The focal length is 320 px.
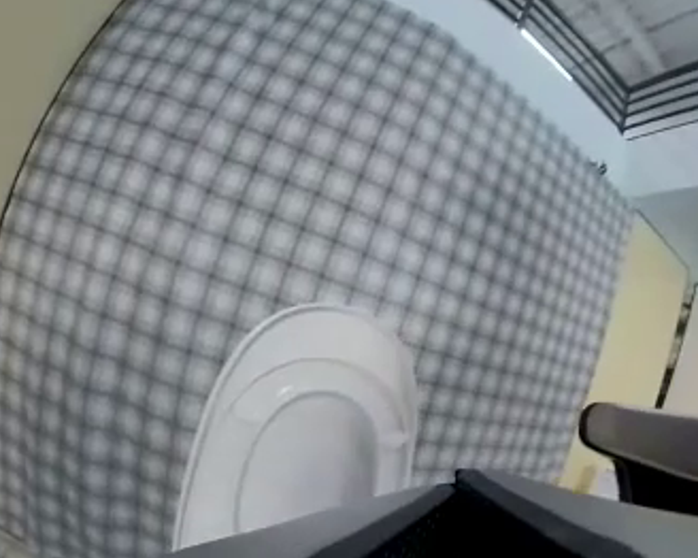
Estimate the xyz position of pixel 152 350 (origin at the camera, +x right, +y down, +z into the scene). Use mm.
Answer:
(-428, 141, 668)

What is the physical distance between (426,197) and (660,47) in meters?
3.344

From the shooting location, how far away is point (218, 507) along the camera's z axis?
1.352 feet

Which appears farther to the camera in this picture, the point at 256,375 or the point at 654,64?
the point at 654,64

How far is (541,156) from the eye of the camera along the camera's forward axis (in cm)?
89.3

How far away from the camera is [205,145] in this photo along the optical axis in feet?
2.331

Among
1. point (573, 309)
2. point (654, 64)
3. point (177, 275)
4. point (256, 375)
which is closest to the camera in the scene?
point (256, 375)

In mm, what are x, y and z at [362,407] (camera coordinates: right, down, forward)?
(17, 225, 542)

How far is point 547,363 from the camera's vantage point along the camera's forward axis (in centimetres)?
89.8

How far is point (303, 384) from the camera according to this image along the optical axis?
47.8 cm

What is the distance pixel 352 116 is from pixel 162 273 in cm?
54.8

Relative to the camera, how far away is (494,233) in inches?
33.06

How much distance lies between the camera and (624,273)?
1020 millimetres

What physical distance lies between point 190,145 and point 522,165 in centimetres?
89.4

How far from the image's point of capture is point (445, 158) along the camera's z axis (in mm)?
800

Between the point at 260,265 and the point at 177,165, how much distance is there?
293 mm

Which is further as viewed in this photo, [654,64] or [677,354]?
[654,64]

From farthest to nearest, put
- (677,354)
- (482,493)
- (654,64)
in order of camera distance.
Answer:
(654,64) → (677,354) → (482,493)

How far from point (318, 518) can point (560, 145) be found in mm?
1237

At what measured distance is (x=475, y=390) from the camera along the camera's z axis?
2.706 feet

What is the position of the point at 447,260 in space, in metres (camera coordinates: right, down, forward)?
(0.252, -0.050, 0.801)

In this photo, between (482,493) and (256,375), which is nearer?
(482,493)

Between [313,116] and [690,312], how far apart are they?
2099 millimetres
